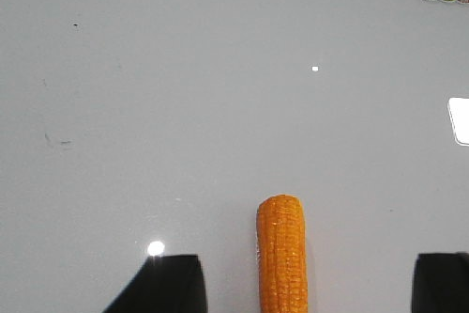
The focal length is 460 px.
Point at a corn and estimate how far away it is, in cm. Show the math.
Pixel: (282, 272)
Edges: (259, 275), (307, 273)
Size in the image = sqrt((307 - 259)**2 + (275 - 273)**2) = 48 px
Physical size ~ 3.9 cm
Depth = focal length * physical size / size in the image = 460 * 3.9 / 48 = 37.4 cm
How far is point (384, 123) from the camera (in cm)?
55.7
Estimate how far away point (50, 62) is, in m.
0.581
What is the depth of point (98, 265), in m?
0.407
